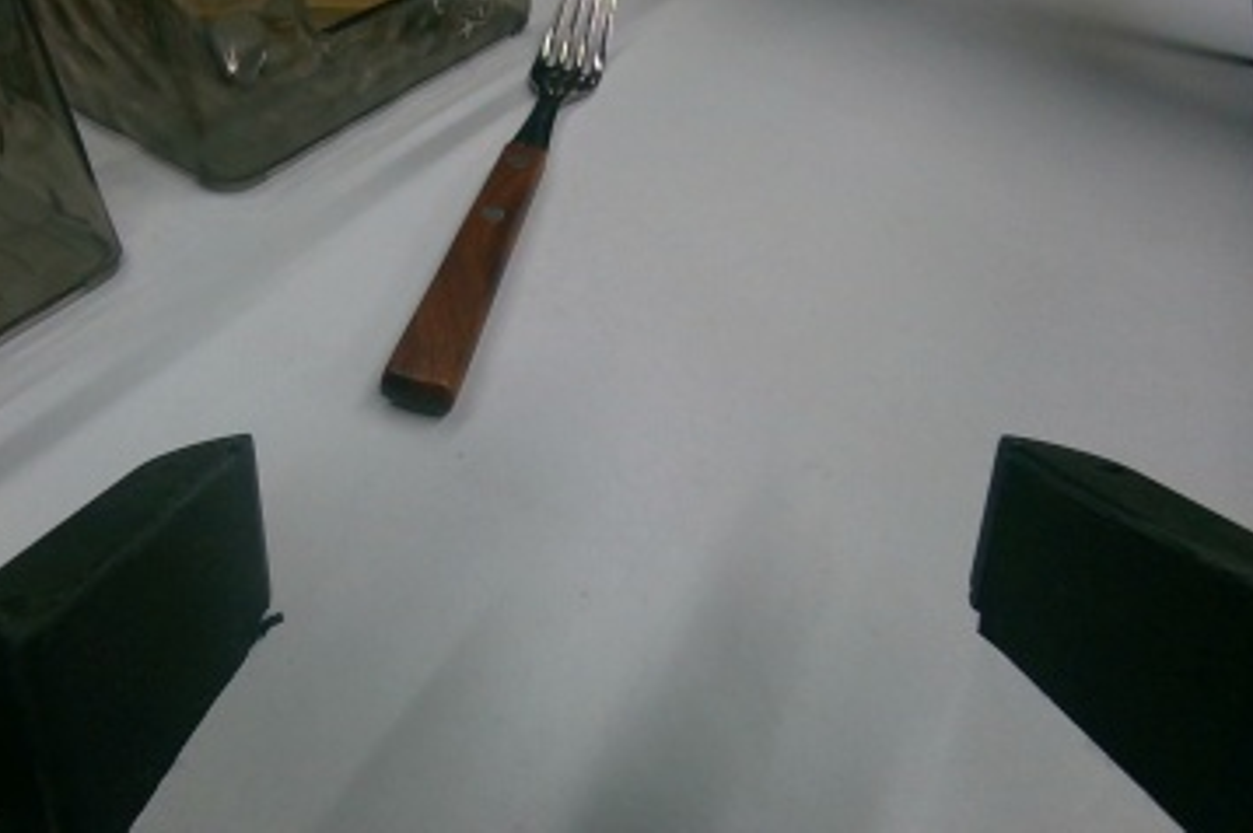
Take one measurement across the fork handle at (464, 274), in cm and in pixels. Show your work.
Physical span: about 1.5 cm
Edges: (441, 265), (496, 288)
Span in the image = sqrt((496 - 441)^2 + (288 - 265)^2) = 60 px
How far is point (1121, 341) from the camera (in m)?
0.21
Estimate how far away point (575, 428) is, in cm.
17.1
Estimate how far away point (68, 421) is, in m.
0.15
